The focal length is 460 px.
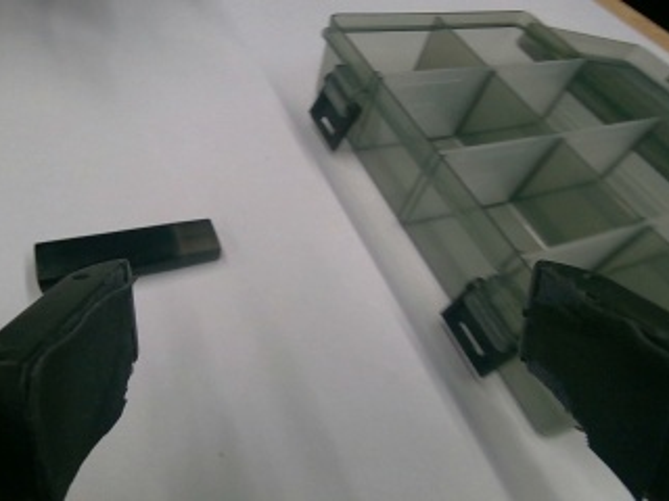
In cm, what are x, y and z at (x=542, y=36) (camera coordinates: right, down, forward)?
(11.6, -12.0, 26.6)

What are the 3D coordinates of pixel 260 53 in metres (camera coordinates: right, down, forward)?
(-0.043, -0.114, 0.258)

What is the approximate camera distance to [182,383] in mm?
138

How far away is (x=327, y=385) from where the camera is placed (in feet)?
0.494

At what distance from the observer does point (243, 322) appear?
0.156 m

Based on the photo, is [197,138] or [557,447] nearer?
[557,447]

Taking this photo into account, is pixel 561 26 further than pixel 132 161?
Yes

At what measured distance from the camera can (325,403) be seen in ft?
0.482

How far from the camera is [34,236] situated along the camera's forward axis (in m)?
0.154

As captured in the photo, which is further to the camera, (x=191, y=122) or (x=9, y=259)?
(x=191, y=122)

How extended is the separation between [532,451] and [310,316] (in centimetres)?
8.5

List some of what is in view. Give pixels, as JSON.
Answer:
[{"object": "bar", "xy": [128, 251]}, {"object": "box", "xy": [527, 134]}]

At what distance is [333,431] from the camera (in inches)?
5.60

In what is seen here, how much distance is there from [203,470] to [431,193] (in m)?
0.122

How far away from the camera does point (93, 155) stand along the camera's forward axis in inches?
7.21

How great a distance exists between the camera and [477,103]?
0.231 m

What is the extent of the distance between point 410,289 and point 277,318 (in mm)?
56

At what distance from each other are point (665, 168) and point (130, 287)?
245 millimetres
